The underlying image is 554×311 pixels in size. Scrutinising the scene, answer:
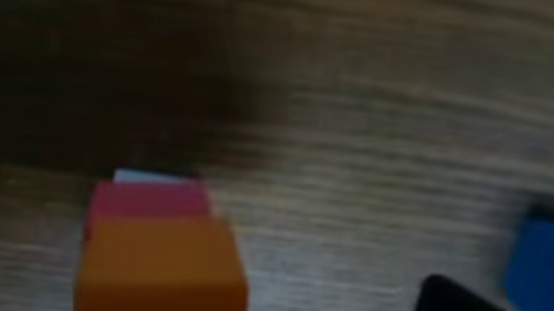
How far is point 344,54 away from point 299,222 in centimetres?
5.1

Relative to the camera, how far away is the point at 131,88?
14.7 cm

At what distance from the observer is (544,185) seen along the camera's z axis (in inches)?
7.18

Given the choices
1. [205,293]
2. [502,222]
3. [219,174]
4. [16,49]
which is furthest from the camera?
[502,222]

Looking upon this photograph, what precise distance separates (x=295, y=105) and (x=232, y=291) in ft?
0.28

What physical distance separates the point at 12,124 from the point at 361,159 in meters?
0.10

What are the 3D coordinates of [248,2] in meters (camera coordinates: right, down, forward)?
(-0.008, -0.042, 0.149)

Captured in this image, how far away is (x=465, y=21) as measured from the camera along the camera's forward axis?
0.16 m

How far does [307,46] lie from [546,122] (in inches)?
2.95

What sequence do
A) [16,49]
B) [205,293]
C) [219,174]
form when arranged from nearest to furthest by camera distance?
[205,293] < [16,49] < [219,174]

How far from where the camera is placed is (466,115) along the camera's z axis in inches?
6.74

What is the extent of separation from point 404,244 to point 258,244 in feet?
0.14

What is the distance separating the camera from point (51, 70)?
141 millimetres

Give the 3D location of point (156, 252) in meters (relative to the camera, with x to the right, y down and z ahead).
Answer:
(-0.020, 0.016, 0.090)

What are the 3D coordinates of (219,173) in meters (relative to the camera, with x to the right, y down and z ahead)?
(-0.017, 0.005, 0.159)

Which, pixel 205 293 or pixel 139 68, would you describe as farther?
pixel 139 68

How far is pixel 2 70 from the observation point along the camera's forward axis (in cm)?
13.8

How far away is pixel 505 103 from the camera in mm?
173

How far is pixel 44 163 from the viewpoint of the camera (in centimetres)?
14.7

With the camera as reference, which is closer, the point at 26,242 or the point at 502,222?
the point at 26,242

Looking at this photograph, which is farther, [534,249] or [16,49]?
[534,249]

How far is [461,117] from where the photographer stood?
0.17 meters

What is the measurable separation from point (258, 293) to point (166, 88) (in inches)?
2.69
